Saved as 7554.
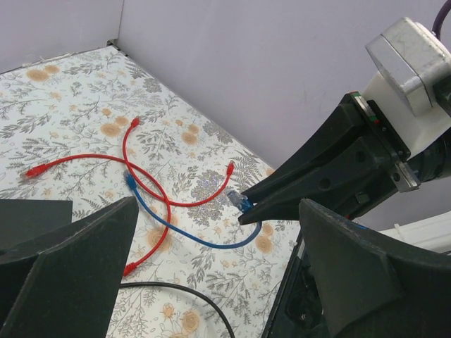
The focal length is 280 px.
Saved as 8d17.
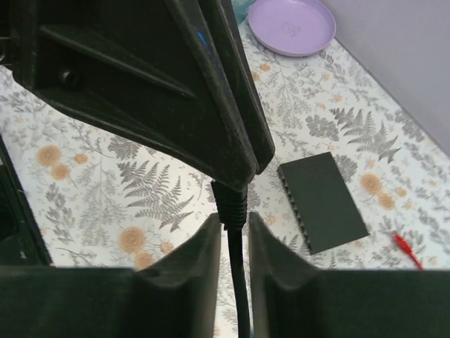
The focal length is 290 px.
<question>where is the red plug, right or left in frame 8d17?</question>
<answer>Right</answer>
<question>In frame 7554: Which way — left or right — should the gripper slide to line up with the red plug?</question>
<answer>Left</answer>
